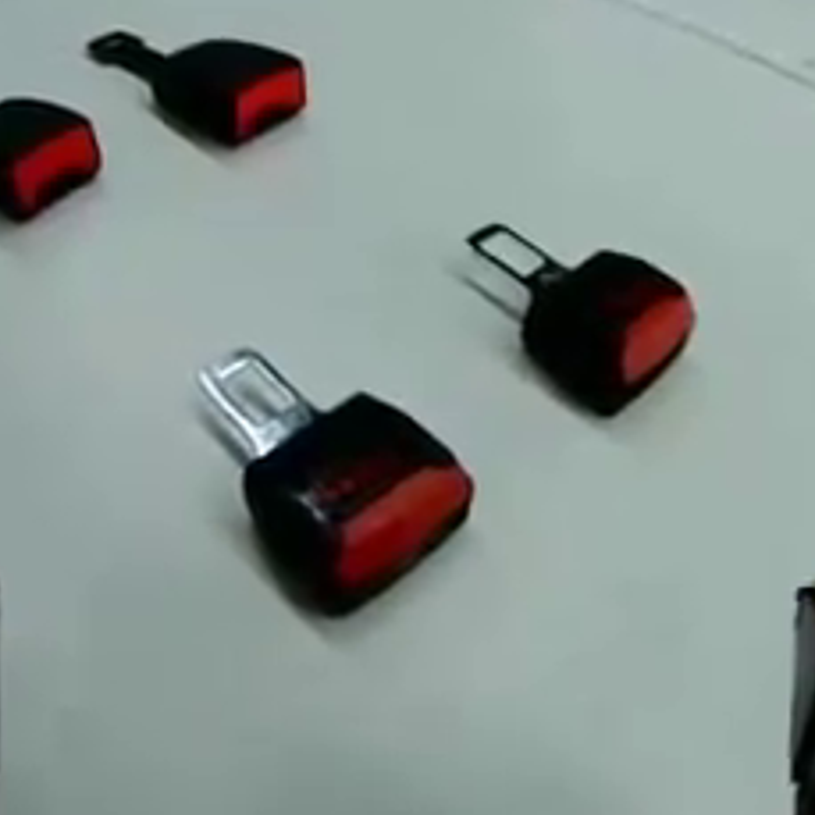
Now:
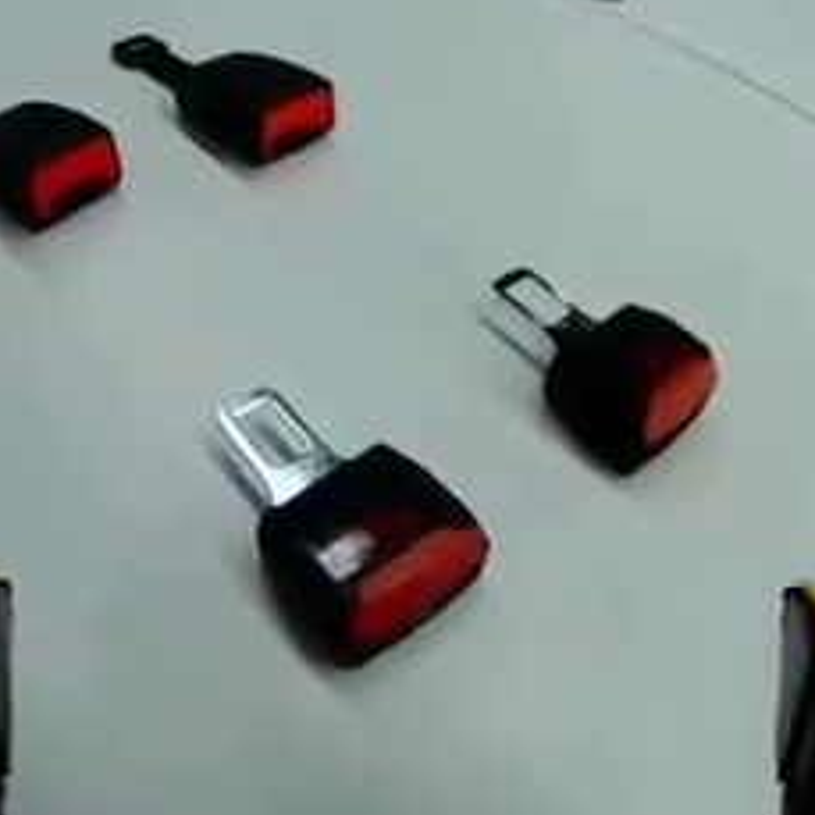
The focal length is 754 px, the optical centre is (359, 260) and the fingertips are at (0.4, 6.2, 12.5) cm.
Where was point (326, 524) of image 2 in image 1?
[309, 470]
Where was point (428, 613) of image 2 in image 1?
[416, 557]
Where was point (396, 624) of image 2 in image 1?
[384, 567]
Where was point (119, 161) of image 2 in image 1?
[98, 150]
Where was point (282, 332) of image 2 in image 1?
[261, 300]
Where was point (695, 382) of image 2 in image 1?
[672, 321]
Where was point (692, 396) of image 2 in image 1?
[669, 336]
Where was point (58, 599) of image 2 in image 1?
[50, 577]
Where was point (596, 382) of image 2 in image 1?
[572, 327]
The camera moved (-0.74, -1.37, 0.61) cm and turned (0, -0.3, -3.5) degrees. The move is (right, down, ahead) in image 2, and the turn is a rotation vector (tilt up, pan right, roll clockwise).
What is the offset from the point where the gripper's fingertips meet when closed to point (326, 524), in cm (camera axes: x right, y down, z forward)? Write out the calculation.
Match in image 1: (309, 470)
Lens distortion: too large to triangulate
Depth by eye ≈ 18.5 cm
Right of the camera ≈ -0.9 cm
Down from the camera ≈ 6.8 cm
From the fingertips = (right, down, depth) − fingertips = (-0.9, 6.8, 18.5) − (0.4, 6.2, 12.5) = (-1.3, 0.6, 6.0) cm
Between the fingers? no
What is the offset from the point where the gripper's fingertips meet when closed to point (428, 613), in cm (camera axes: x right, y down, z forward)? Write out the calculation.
Match in image 1: (416, 557)
Lens distortion: too large to triangulate
Depth by eye ≈ 18.6 cm
Right of the camera ≈ 1.8 cm
Down from the camera ≈ 9.5 cm
From the fingertips = (right, down, depth) − fingertips = (1.8, 9.5, 18.6) − (0.4, 6.2, 12.5) = (1.4, 3.3, 6.1) cm
Between the fingers? no
